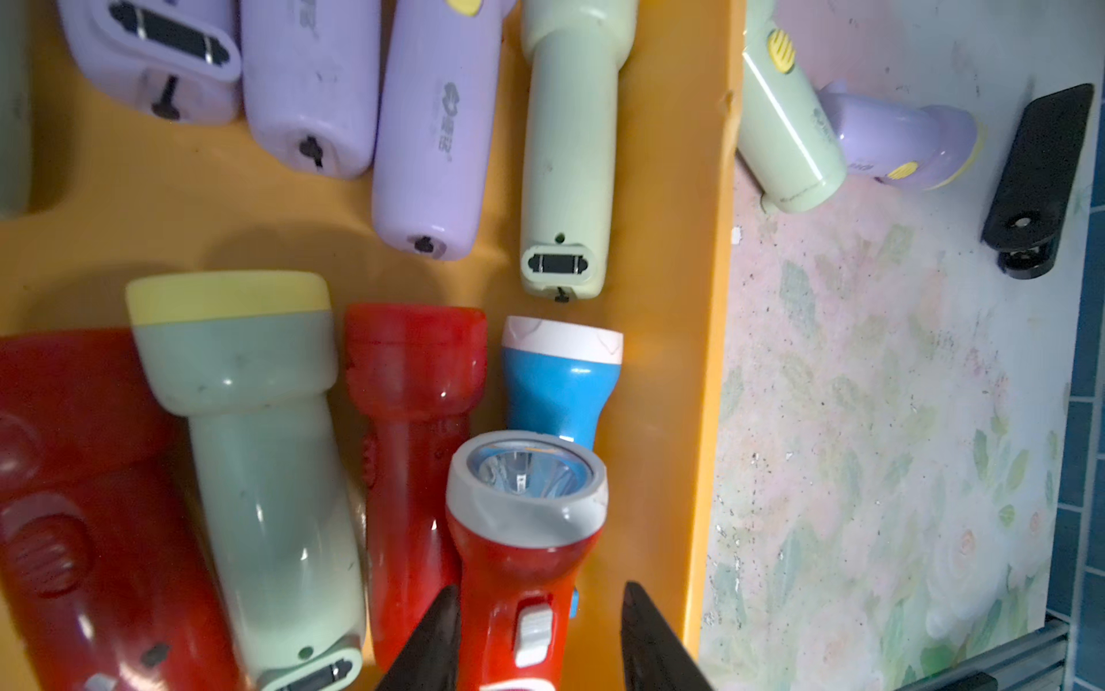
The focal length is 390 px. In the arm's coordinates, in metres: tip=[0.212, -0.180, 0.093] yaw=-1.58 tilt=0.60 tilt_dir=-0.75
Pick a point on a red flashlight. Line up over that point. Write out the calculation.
Red flashlight: at (526, 539)
Going straight down, the gripper lands at: (536, 584)
Offset right in the picture ≈ -0.003 m
Offset up in the picture ≈ 0.012 m
Picture right, in the arm's axes = (cos(yaw), sin(yaw)) = (cos(-1.58), sin(-1.58)) = (-0.009, -1.000)
Picture up, in the arm's axes = (-sin(yaw), cos(yaw)) = (1.000, -0.009)
Move = offset right × picture right + offset up × picture up = -0.003 × (-0.009, -1.000) + 0.012 × (1.000, -0.009) = (0.012, 0.003) m
New position = tip + move = (0.212, -0.180) + (0.012, 0.003) = (0.224, -0.177) m
Distance to move = √(0.012² + 0.003²) = 0.012 m
Lined up already (within 0.02 m)? 0.012 < 0.02, so yes
